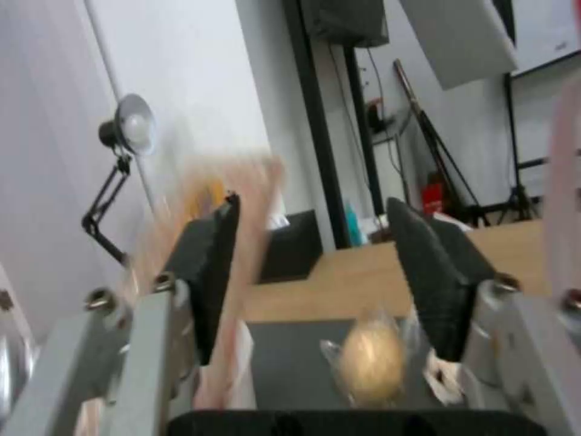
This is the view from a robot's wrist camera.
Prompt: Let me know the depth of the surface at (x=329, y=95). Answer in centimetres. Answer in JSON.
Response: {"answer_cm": 116.4}

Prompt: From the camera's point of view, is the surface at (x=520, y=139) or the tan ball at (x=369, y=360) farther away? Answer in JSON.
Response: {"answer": "surface at (x=520, y=139)"}

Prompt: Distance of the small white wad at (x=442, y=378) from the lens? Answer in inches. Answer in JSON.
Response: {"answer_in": 13.0}

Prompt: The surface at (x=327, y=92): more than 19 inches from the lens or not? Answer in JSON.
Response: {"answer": true}

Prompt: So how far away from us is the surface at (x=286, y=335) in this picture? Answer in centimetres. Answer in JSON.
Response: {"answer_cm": 53.0}

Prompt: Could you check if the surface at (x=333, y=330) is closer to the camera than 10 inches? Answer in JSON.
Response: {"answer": false}

